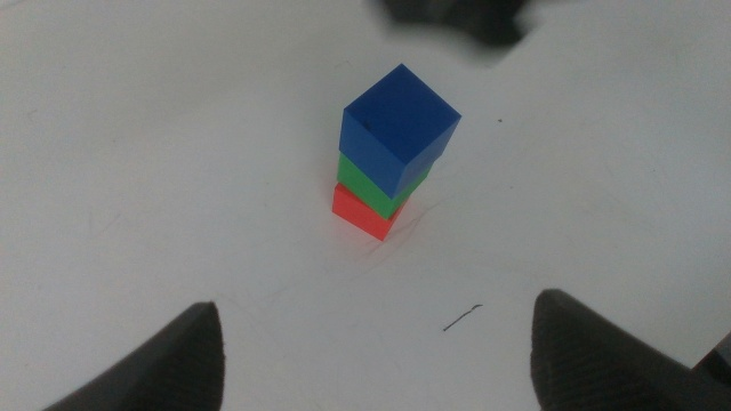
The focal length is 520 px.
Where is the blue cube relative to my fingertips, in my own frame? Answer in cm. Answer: right: 1.7, then up: 1.1, then forward: 19.7
